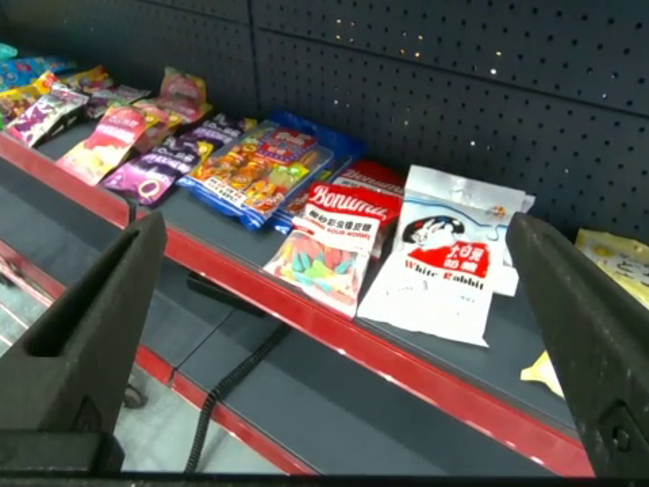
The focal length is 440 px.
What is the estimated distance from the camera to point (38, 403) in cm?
6.7

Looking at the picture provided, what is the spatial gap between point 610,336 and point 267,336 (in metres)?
0.895

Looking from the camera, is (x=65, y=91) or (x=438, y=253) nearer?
(x=438, y=253)

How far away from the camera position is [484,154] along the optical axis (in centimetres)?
62.8

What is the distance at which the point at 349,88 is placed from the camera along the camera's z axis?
675 mm

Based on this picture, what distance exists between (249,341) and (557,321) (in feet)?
2.894

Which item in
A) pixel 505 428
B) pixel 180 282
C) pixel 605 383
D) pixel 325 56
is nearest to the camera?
pixel 605 383

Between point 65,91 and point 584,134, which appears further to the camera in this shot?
point 65,91

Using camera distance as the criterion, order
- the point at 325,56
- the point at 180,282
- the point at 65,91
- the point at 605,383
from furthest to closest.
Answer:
1. the point at 180,282
2. the point at 65,91
3. the point at 325,56
4. the point at 605,383

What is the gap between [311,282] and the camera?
0.532 m

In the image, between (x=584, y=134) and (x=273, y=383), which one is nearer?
(x=584, y=134)

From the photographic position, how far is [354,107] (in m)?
0.689

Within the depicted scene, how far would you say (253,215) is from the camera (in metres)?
0.586

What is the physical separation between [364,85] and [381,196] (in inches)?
7.11

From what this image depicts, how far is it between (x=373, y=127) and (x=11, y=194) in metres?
1.136

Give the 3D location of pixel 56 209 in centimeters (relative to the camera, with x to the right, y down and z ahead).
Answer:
(-74.7, -9.6, 120.0)

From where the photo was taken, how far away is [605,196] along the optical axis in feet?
1.899

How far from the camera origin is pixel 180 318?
977 mm

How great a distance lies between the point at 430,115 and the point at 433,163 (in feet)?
0.248

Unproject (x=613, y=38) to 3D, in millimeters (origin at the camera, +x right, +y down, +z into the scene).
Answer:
(299, -213, 477)

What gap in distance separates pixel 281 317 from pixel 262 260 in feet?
0.250

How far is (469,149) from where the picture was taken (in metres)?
0.635

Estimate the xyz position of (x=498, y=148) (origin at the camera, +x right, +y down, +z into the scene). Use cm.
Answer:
(23.4, -12.8, 61.2)
